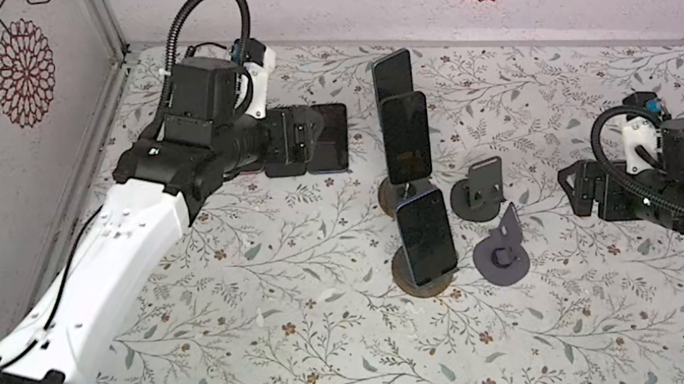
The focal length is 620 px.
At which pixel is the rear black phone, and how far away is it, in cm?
(394, 74), 100.5 cm
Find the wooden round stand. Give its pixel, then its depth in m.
(438, 283), 0.914 m
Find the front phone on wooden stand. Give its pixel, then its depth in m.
(424, 227), 0.826 m
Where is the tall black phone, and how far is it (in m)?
(408, 140), 0.950 m
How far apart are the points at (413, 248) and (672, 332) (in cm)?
39.4
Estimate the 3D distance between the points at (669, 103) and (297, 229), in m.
0.71
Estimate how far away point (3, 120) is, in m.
0.93
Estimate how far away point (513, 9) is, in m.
1.24
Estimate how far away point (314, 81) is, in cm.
118.8
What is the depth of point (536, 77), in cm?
118.9
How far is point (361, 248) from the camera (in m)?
0.96
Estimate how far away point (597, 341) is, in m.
0.87
